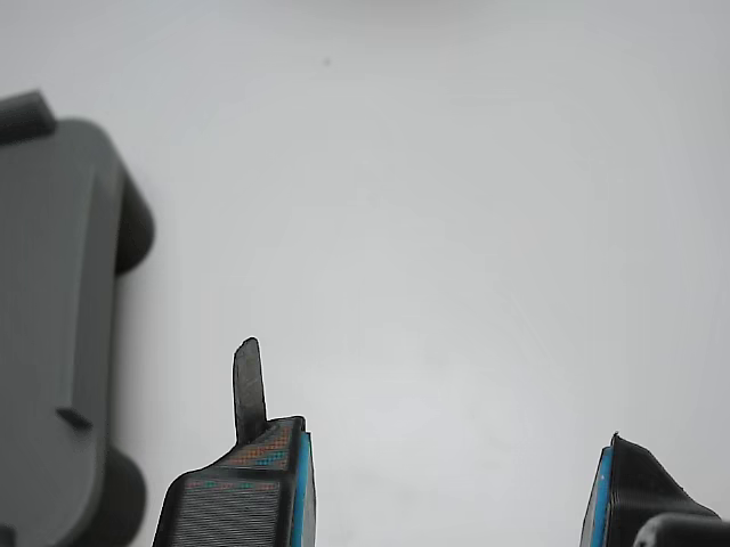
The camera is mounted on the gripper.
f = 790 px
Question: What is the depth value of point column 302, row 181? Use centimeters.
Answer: 33.7 cm

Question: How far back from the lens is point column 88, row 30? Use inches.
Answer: 15.5 in

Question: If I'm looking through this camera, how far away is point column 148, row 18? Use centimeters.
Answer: 39.3 cm

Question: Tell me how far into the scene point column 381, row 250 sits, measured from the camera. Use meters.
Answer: 0.320 m

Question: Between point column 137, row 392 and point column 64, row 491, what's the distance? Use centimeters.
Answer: 7.8 cm

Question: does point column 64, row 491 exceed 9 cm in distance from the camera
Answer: Yes

